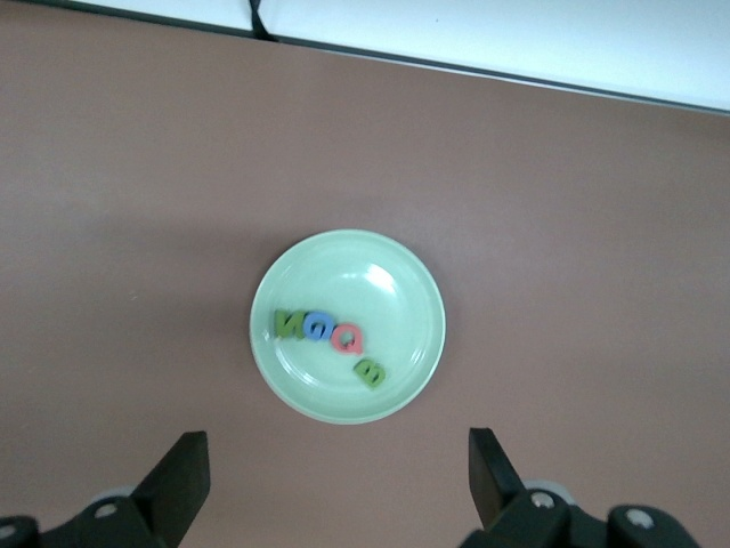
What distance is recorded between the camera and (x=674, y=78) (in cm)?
46.7

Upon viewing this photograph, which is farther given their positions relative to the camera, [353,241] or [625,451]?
[625,451]

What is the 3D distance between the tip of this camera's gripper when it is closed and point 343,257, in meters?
0.312

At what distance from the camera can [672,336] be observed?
0.484 m

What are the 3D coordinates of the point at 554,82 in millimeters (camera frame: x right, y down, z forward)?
(201, -208, 472)

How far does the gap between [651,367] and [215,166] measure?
524 mm

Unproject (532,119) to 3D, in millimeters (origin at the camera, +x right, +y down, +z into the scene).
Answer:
(174, -166, 466)

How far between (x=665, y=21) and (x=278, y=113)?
41.7 cm

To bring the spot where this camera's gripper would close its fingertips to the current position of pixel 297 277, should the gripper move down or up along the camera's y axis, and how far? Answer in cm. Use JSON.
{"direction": "up", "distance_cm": 5.7}

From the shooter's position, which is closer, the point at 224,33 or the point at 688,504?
the point at 224,33

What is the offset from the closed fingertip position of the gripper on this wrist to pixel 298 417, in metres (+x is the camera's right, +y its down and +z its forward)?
(-0.065, 0.094, 0.317)

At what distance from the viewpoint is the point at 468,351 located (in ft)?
1.576

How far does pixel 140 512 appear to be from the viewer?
0.107 meters

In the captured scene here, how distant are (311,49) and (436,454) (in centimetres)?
45.5

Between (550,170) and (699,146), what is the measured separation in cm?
16.5

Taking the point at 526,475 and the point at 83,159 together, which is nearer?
the point at 83,159

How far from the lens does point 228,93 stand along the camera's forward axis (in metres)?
0.459

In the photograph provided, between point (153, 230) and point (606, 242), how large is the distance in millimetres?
486

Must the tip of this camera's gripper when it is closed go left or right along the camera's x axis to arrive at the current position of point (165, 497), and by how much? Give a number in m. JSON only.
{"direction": "left", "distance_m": 0.043}

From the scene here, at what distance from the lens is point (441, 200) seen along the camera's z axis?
0.470 metres

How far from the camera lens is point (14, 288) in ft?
1.528

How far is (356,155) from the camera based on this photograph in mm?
465

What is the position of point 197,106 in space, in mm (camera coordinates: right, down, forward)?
(-178, -177, 459)

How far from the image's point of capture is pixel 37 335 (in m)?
0.469

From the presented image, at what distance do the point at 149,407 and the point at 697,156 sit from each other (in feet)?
2.140
